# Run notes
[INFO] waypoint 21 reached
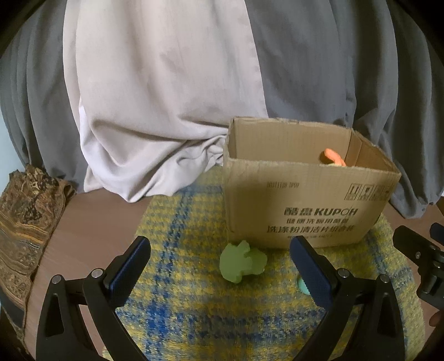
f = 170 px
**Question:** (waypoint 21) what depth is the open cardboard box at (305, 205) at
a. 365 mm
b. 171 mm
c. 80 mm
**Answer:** b

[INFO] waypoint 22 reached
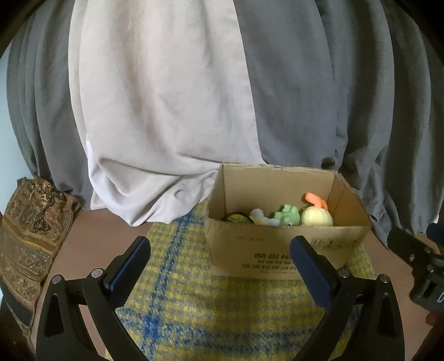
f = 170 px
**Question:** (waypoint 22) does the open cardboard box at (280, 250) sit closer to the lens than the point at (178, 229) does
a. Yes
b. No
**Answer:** a

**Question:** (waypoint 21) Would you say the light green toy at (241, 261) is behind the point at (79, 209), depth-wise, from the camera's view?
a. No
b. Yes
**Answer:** a

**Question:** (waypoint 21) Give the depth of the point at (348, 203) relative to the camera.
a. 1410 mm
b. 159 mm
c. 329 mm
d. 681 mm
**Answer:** b

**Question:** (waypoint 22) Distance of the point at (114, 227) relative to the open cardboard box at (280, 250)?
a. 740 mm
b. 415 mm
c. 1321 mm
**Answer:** b

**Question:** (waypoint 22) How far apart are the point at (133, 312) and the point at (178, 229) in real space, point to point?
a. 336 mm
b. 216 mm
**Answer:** b

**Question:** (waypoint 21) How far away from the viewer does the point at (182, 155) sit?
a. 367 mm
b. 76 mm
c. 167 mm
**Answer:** a

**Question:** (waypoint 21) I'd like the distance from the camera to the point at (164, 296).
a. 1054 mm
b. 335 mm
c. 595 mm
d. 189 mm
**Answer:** d

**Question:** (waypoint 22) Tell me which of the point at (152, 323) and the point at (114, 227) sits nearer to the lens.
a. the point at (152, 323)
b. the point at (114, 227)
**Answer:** a

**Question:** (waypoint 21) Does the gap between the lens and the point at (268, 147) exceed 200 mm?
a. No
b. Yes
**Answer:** b

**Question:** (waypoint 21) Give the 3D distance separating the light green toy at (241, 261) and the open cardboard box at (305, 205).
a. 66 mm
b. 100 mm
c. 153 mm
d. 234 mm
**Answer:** b

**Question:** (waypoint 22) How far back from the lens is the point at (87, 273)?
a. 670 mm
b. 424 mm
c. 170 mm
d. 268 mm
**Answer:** d

